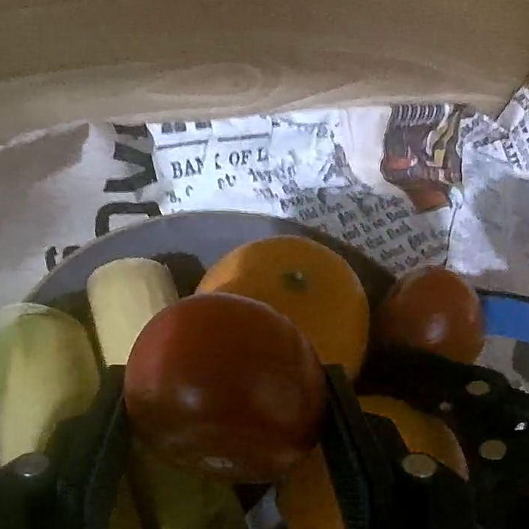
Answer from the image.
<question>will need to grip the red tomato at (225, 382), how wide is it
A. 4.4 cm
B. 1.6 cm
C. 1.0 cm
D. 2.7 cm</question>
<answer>A. 4.4 cm</answer>
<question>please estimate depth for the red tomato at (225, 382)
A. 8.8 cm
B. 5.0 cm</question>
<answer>A. 8.8 cm</answer>
